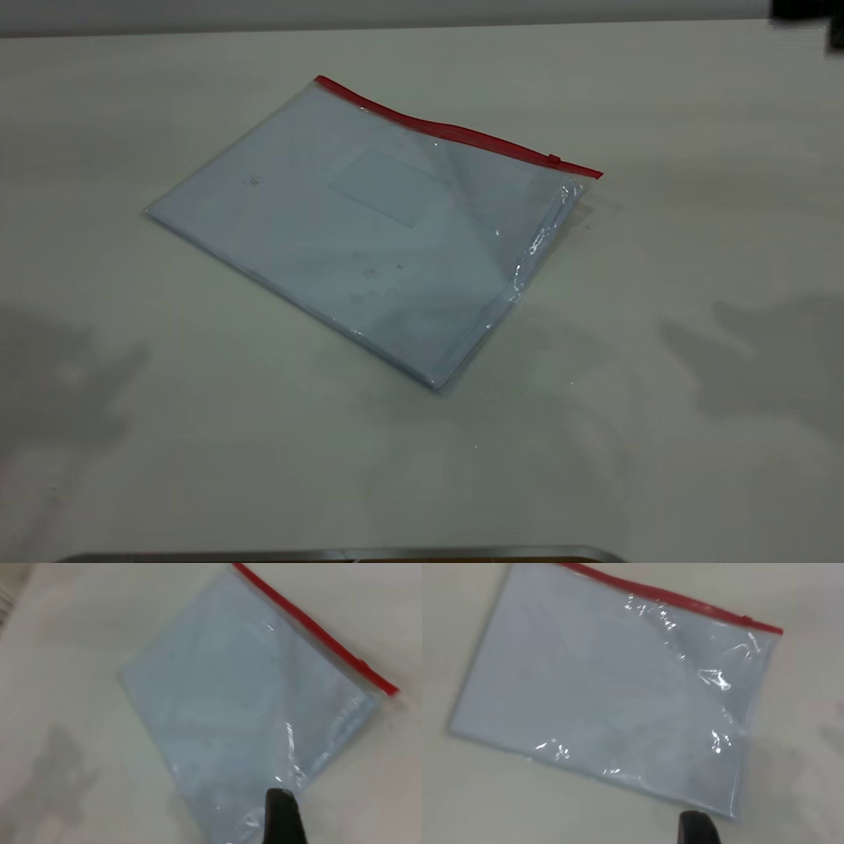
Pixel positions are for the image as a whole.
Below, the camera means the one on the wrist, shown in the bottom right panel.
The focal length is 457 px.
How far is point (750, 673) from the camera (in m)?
0.550
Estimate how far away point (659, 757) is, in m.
0.492
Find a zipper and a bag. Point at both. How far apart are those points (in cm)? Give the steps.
Zipper: at (665, 596), depth: about 53.8 cm
Bag: at (612, 696), depth: about 49.5 cm
Offset across the image: about 13.7 cm
Depth offset = 53.8 - 49.5 = 4.3 cm
Straight-line distance = sqrt(offset across the image^2 + depth offset^2) = sqrt(13.7^2 + 4.3^2) = 14.4 cm
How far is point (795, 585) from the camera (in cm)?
61.3
